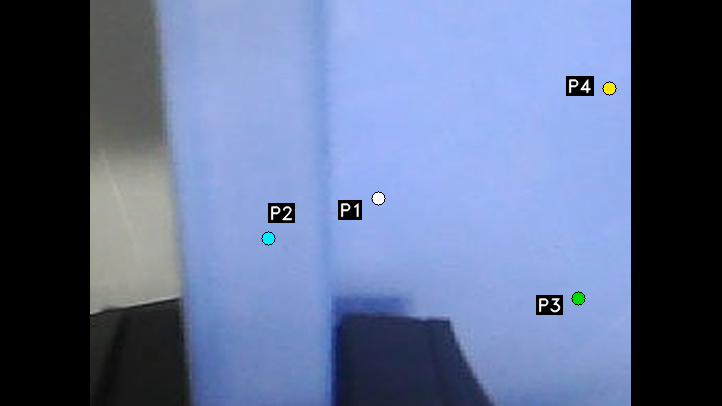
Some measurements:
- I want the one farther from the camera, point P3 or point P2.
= point P3
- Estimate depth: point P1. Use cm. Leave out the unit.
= 12.3
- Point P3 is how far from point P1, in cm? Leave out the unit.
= 2.9
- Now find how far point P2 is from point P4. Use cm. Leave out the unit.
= 5.9
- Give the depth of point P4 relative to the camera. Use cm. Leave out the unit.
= 12.5
